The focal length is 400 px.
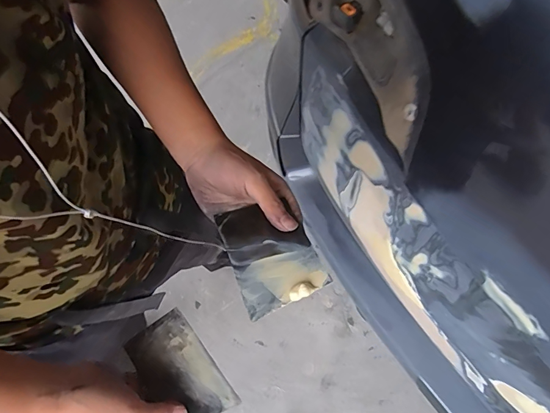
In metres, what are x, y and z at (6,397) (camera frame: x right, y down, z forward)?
(-0.246, 0.175, 0.363)

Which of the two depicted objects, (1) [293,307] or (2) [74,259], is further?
(1) [293,307]

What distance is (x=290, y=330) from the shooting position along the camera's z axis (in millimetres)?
1263

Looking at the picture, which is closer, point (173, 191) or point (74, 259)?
point (74, 259)

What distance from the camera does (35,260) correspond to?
334 millimetres

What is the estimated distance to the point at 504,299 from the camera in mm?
390

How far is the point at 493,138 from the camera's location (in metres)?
0.447

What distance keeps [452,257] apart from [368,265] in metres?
0.249

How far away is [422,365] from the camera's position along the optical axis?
2.388ft

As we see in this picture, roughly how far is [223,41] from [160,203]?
133.9cm

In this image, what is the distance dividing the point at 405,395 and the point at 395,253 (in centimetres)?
78.8

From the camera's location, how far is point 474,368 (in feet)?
1.921

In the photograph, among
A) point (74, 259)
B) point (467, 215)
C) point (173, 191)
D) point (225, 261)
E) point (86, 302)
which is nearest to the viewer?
point (74, 259)

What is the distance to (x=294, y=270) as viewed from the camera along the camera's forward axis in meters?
0.342

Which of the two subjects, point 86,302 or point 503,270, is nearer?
point 503,270

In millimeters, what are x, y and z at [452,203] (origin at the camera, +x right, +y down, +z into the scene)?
(180, -3, 402)

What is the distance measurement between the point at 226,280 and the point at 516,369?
0.912 m

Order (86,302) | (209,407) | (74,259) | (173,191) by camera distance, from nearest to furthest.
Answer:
(74,259) → (209,407) → (86,302) → (173,191)

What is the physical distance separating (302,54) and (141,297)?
0.444 meters

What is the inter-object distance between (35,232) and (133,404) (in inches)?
7.99

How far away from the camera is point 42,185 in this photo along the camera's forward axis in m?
0.280

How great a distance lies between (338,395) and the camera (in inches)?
47.69

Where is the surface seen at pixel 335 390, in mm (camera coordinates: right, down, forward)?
(186, 564, 1216)
